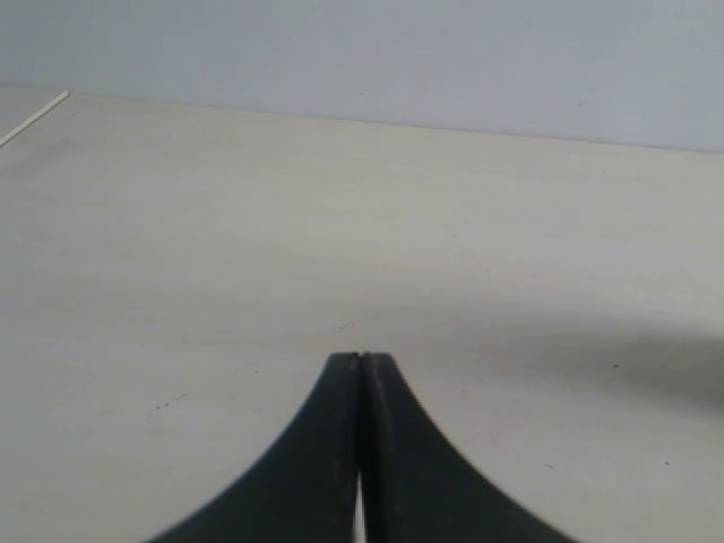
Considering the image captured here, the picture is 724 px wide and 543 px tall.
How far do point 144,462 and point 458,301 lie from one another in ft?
0.76

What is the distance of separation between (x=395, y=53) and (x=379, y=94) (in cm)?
4.9

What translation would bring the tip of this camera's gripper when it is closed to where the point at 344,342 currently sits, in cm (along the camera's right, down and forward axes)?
(-1.2, 3.2, 24.9)

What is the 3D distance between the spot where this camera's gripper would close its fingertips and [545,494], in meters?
0.22

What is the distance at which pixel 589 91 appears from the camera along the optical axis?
61.5 cm

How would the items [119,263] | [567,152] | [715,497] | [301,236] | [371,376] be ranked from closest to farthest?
1. [371,376]
2. [715,497]
3. [119,263]
4. [301,236]
5. [567,152]

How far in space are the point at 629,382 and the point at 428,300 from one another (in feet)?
0.46

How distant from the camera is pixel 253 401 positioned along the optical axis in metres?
0.33

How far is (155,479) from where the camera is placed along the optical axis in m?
0.28

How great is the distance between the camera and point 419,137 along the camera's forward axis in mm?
639

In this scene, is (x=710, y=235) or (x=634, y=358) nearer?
(x=634, y=358)

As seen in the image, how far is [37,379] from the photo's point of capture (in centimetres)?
32.8

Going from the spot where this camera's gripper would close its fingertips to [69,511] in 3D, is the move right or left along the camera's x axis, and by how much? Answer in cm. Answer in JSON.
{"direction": "left", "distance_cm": 14.0}

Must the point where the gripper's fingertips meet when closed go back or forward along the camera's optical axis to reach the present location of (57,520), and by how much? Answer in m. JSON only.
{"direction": "forward", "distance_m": 0.144}

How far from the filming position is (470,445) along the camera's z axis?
0.31 metres

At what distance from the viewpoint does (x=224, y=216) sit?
48.0 cm

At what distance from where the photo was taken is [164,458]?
0.962 feet

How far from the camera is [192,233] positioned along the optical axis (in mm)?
455

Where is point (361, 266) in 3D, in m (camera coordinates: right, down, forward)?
(0.001, 0.016, 0.437)

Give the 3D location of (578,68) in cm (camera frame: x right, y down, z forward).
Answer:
(23.4, -19.0, 60.1)

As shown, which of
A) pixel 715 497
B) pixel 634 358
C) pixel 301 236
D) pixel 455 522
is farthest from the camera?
pixel 301 236

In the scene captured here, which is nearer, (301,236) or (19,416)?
(19,416)

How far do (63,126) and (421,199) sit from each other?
15.19 inches

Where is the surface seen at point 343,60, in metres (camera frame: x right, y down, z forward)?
(-0.018, -0.205, 0.615)

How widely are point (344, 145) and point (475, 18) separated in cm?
18.7

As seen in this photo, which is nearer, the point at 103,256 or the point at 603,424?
the point at 603,424

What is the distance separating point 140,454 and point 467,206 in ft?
1.14
